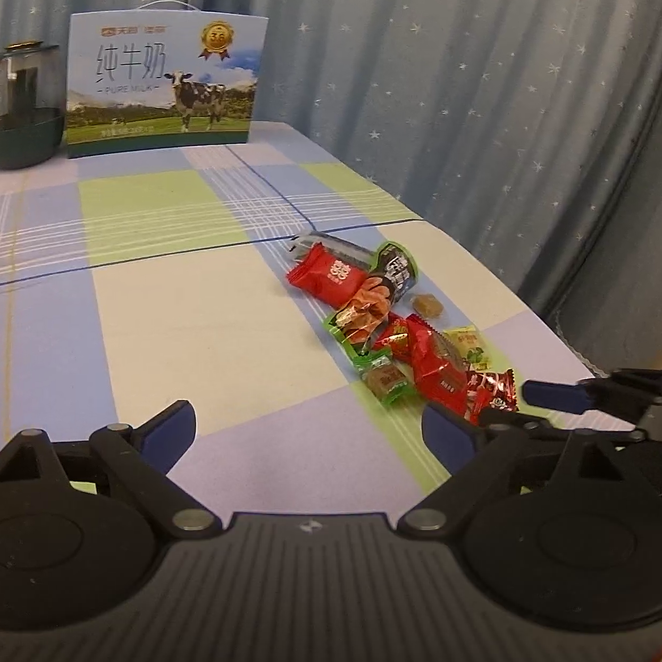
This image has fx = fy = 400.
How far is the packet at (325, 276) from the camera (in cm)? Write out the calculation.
Physical size ≈ 3.5 cm
Edge pixels: (313, 296), (336, 259)
Size in pixels = √((336 − 313)² + (296 − 259)²) = 44 px
Depth = focal length × physical size ÷ size in pixels = 400 × 3.5 ÷ 44 = 31.8 cm
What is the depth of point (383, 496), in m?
0.201
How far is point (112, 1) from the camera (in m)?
0.529
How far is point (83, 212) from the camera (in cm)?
34.5
